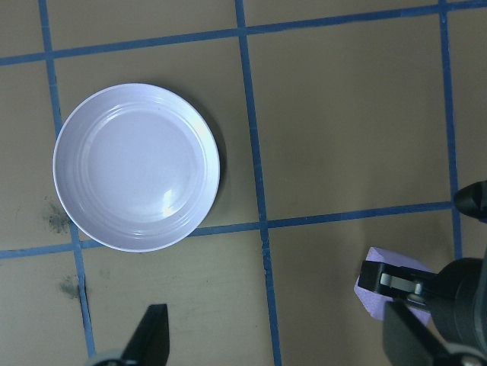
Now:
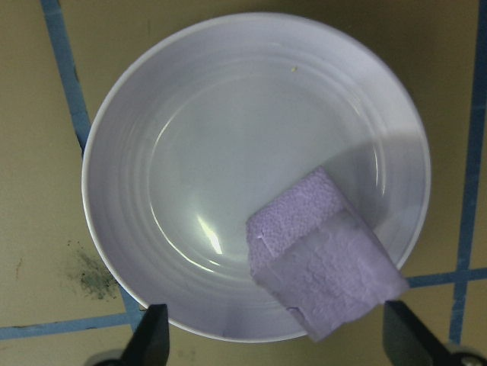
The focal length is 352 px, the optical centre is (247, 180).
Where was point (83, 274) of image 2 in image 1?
[51, 216]
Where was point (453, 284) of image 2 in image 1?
[259, 230]
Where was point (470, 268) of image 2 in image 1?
[267, 219]
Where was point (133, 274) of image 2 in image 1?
[74, 210]
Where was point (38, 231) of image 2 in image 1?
[30, 190]
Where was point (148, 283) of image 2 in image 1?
[81, 216]
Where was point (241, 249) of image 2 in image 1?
[135, 203]
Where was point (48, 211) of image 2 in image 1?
[37, 179]
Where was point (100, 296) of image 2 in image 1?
[58, 231]
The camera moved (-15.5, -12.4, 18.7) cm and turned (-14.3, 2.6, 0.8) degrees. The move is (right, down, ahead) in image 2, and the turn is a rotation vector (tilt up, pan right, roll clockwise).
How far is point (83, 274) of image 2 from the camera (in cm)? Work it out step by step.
In image 1: (51, 216)
Lens distortion: small
Corrected for the turn = (51, 216) rotated by (14.3, -2.6, -0.8) degrees = (28, 130)
Shift in y = 130 - 274 = -144 px
Pixels from centre = 130 - 180 = -50 px
Depth = (focal length × move down - pixels from centre × move ahead) / shift = (352 × (-12.4) - (-50) × 18.7) / (-144) = (-4364.8 - (-935)) / (-144) = -3429.8 / (-144) = 23.8 cm
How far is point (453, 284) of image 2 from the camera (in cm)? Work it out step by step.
In image 1: (259, 230)
Lens distortion: small
Corrected for the turn = (259, 230) rotated by (14.3, -2.6, -0.8) degrees = (243, 142)
Shift in x = 243 - 453 = -210 px
Pixels from centre = 243 - 247 = -4 px
Depth = (focal length × move right - pixels from centre × move ahead) / shift = (352 × (-15.5) - (-4) × 18.7) / (-210) = (-5456 - (-74.8)) / (-210) = -5381.2 / (-210) = 25.6 cm
